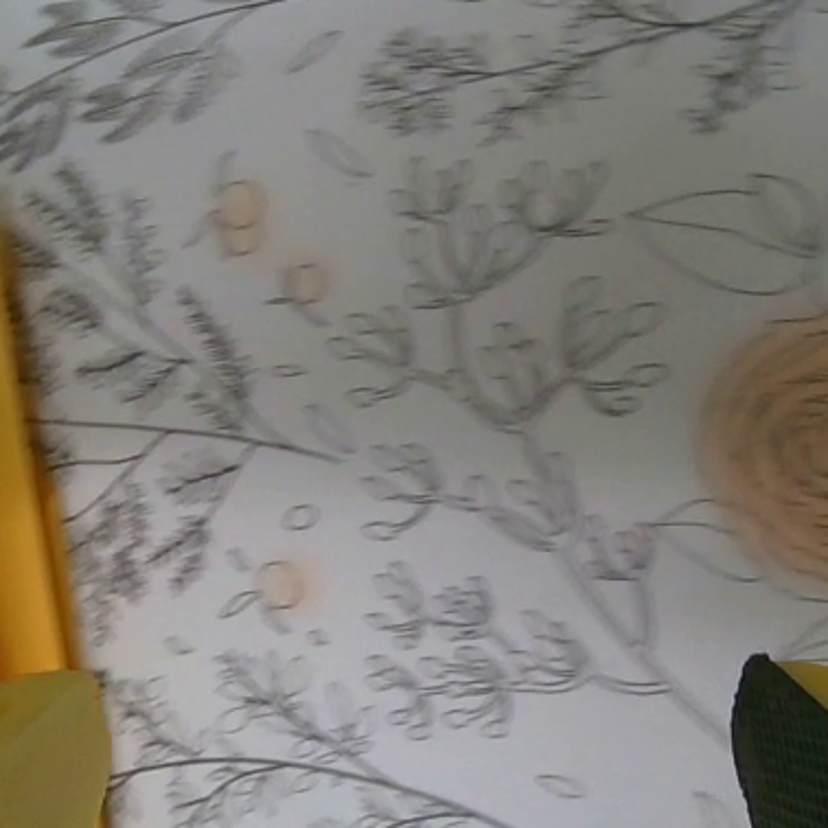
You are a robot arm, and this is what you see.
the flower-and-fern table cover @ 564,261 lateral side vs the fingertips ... Right
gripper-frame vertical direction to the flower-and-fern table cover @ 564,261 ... Up
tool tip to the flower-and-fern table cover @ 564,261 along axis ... 6 centimeters
